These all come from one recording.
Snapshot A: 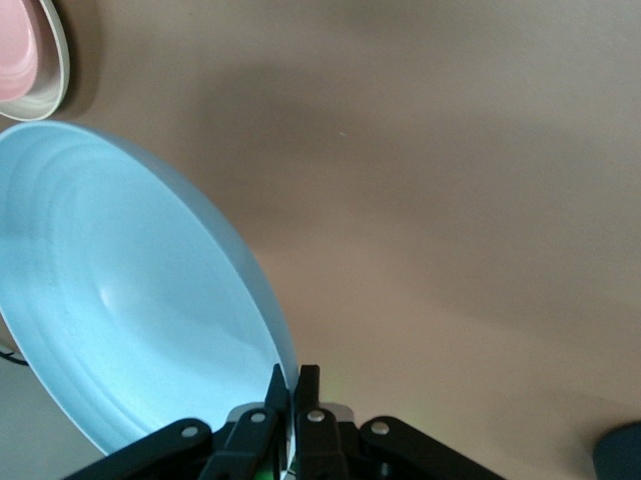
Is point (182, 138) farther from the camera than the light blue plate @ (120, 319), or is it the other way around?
point (182, 138)

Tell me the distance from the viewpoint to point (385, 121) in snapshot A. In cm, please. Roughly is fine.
35

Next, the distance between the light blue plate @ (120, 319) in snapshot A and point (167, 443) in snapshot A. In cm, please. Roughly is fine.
13

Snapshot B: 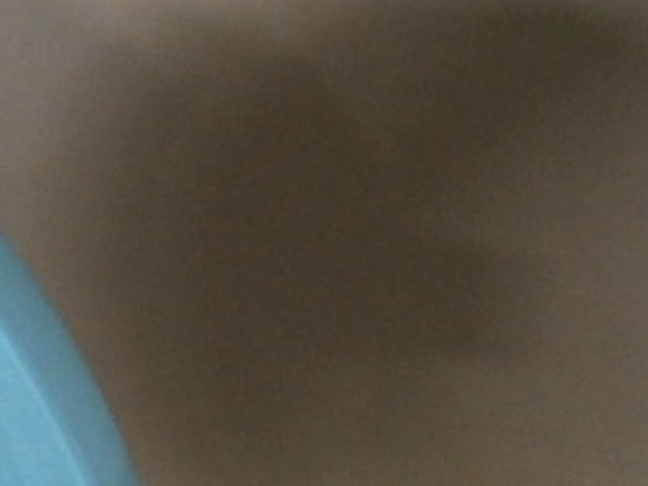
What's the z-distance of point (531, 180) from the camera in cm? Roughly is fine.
21

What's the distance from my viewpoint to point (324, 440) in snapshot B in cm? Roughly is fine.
27

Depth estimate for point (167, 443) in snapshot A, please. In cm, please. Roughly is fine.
10

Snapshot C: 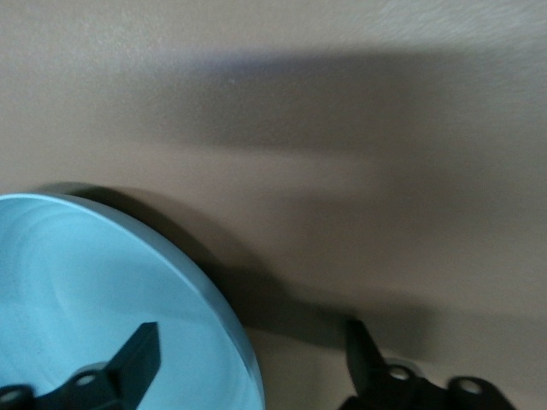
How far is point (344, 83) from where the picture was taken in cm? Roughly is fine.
12

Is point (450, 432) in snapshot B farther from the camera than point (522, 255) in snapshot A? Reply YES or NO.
NO

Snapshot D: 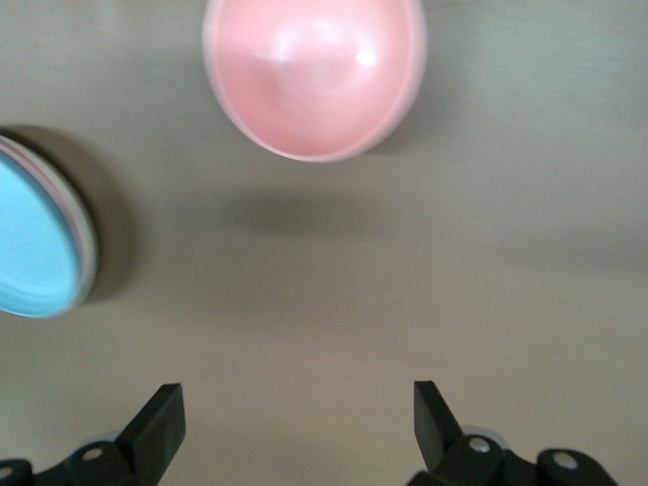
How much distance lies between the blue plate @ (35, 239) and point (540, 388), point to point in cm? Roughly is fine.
52

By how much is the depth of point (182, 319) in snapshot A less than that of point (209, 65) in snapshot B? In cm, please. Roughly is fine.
4

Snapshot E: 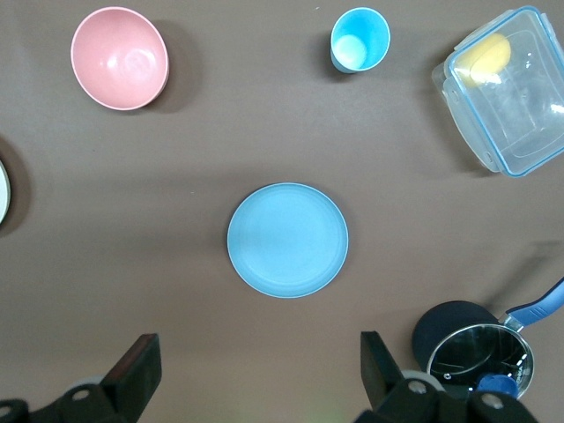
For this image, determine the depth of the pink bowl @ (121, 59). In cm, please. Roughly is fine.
51

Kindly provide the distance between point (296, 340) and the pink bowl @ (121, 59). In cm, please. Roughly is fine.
56

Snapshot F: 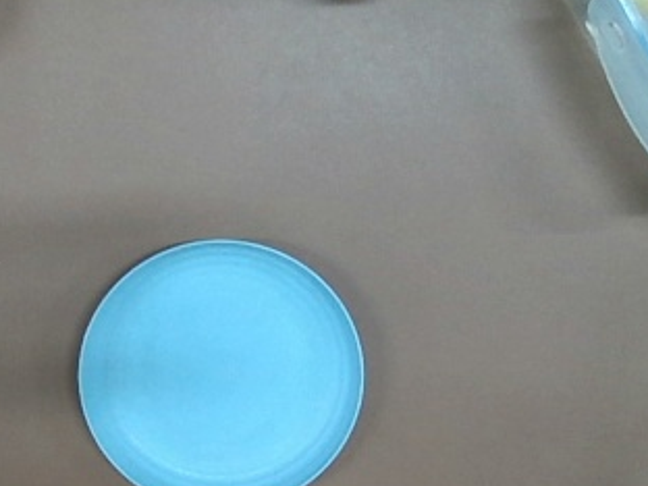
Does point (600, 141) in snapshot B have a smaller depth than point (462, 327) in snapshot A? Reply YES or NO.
YES

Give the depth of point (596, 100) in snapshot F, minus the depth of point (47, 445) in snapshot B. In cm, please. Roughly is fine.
42

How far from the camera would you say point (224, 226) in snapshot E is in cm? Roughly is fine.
59

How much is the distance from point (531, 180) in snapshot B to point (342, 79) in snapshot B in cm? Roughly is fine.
5

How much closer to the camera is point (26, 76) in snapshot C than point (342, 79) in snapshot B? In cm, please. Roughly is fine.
6

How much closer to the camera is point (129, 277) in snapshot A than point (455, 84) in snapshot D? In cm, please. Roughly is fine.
9

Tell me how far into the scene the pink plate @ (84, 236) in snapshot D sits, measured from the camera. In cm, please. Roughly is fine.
38

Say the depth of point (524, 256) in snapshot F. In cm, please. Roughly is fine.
59

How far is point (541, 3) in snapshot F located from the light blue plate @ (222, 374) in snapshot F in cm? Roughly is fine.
33

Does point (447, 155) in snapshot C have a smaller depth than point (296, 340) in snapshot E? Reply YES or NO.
YES

